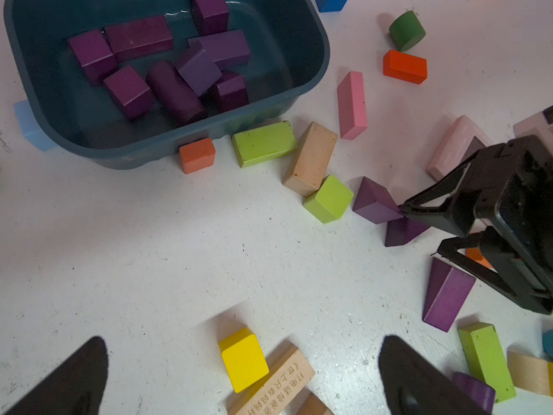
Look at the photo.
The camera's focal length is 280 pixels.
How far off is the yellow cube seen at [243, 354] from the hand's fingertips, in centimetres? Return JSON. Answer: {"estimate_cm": 13.3}
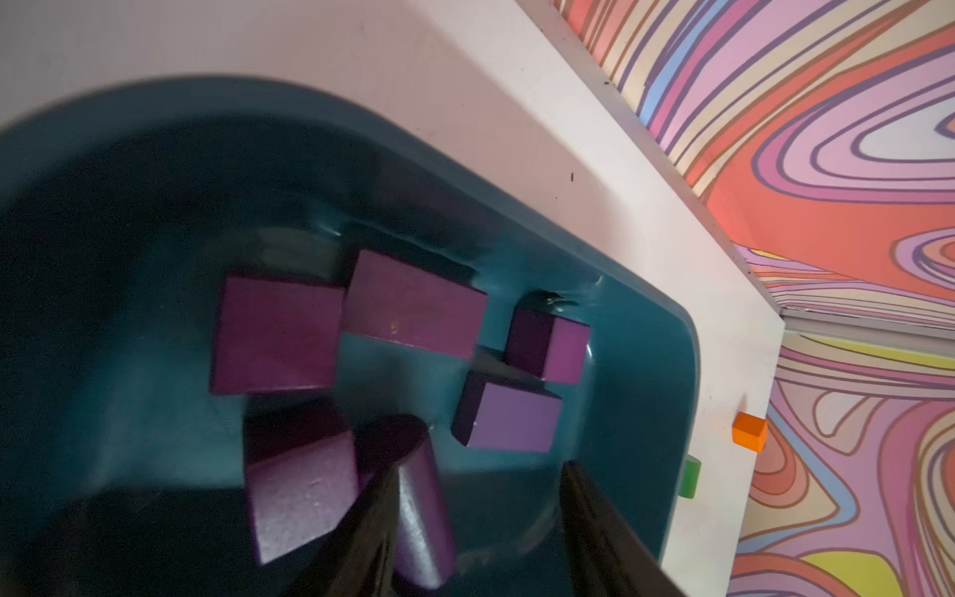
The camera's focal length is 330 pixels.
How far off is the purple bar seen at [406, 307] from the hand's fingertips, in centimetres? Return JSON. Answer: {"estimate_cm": 6.2}
